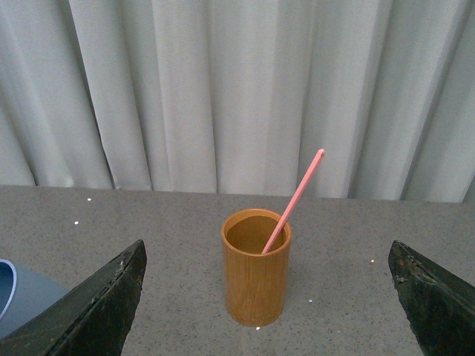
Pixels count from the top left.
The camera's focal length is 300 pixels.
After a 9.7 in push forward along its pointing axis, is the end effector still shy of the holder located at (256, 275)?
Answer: no
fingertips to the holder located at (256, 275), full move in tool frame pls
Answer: 0.5 in right, 7.2 in down and 6.1 in forward
